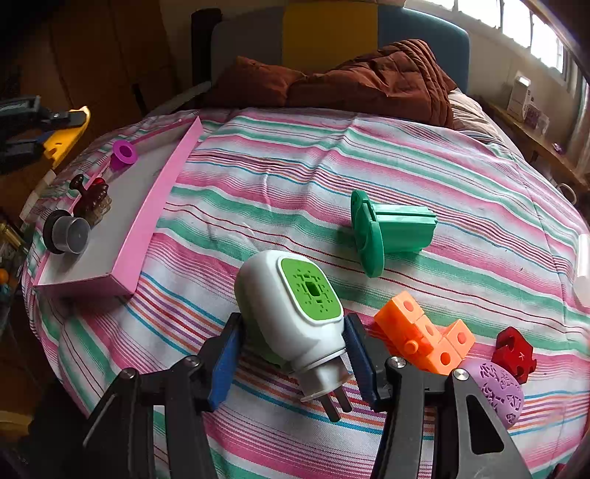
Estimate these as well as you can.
Tell me the distance from the viewpoint to the white plug-in near 291,313. Use inches.

The white plug-in near 291,313 sits 3.6 inches from the camera.

Planning a pinch grasp on the white plug-in near 291,313: how wide is it, in inches?

Measured across, the white plug-in near 291,313 comes to 1.7 inches.

please estimate depth for the bed near 461,176
Use inches.

The bed near 461,176 lies at roughly 8.7 inches from the camera.

